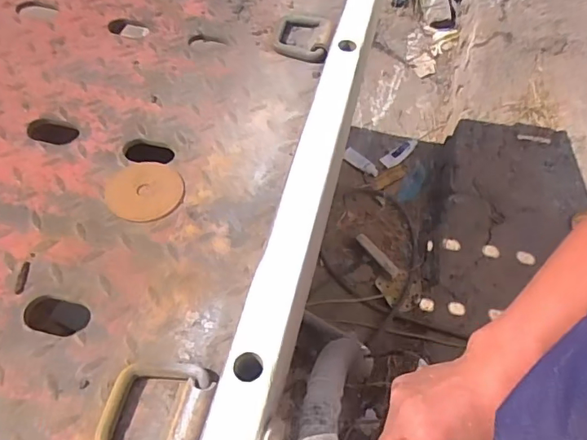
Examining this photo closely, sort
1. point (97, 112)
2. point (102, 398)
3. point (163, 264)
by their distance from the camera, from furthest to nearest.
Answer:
1. point (97, 112)
2. point (163, 264)
3. point (102, 398)

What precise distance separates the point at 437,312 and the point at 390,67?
3.305 ft

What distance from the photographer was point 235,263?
48.4cm

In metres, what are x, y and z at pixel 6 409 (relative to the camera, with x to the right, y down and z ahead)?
(-0.223, 0.148, 0.401)

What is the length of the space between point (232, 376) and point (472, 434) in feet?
0.611

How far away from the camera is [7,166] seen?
0.543 m

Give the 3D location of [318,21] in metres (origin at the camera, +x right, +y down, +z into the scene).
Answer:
(0.035, -0.273, 0.702)

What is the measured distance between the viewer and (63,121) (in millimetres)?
586

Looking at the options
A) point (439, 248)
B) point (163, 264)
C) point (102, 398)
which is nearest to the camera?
point (102, 398)

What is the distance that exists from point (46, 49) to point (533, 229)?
1.344 meters

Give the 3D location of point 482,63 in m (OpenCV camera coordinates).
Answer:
(0.618, -0.511, 1.637)

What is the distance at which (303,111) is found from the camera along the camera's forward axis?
0.607 metres

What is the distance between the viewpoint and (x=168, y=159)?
22.23 inches

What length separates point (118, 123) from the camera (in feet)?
1.912

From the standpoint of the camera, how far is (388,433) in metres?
0.401

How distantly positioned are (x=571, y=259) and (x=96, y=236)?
435 millimetres

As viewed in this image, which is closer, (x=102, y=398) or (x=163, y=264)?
(x=102, y=398)

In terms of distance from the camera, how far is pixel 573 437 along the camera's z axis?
26.4 centimetres

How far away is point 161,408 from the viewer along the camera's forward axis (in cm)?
40.2

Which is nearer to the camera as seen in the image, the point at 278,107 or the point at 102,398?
the point at 102,398

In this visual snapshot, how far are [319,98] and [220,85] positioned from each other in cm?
14.0

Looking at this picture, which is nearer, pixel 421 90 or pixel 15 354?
pixel 15 354

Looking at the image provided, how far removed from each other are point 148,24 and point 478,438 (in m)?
0.633
